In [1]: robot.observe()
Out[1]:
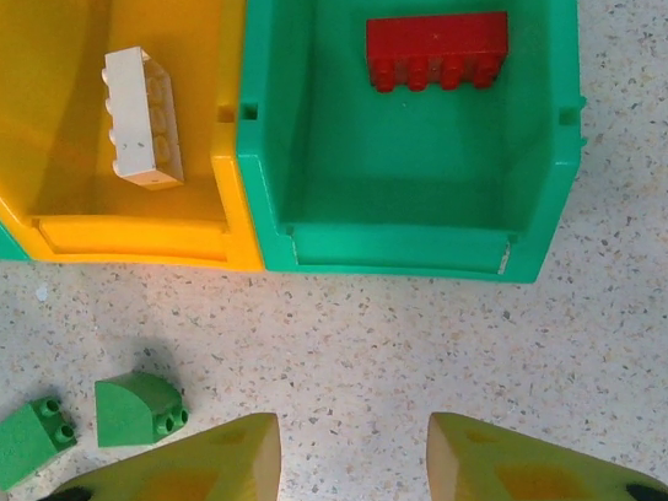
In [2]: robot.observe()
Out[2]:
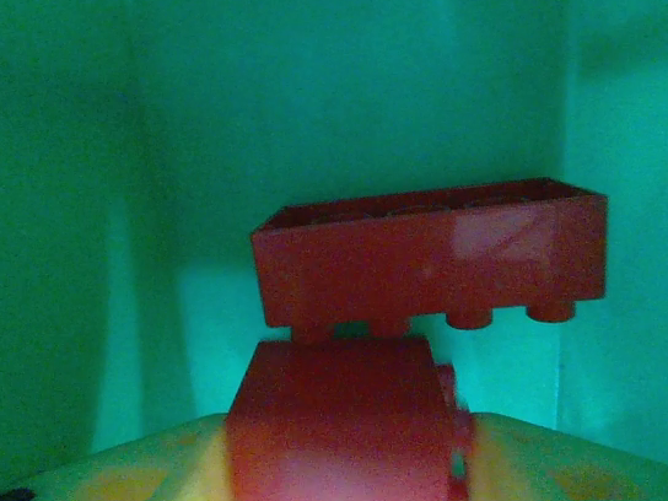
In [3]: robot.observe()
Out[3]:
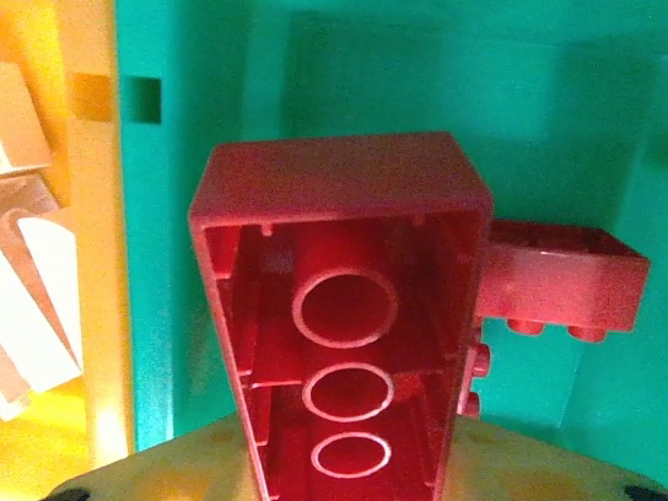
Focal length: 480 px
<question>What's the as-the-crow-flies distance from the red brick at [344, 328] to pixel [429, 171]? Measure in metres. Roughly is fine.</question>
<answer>0.02m</answer>
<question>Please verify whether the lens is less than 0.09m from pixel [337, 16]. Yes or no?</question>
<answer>no</answer>
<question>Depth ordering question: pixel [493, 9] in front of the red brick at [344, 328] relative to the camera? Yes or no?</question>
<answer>no</answer>
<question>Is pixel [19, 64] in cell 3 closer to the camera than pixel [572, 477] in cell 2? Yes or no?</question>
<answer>no</answer>
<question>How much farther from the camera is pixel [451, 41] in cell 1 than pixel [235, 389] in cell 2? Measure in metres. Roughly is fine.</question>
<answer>0.08m</answer>
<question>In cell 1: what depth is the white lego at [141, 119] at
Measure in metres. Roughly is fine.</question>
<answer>0.23m</answer>
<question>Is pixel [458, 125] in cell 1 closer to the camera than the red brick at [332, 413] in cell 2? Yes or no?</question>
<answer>no</answer>
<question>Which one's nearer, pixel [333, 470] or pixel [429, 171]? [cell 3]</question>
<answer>pixel [429, 171]</answer>
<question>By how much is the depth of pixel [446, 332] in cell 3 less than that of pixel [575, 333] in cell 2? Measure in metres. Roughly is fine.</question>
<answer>0.04m</answer>
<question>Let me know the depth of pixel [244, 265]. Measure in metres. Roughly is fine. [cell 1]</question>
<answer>0.22m</answer>
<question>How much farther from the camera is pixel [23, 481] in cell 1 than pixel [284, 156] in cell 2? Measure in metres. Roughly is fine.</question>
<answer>0.14m</answer>
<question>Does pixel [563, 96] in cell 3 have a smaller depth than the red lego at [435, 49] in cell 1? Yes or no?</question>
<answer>yes</answer>
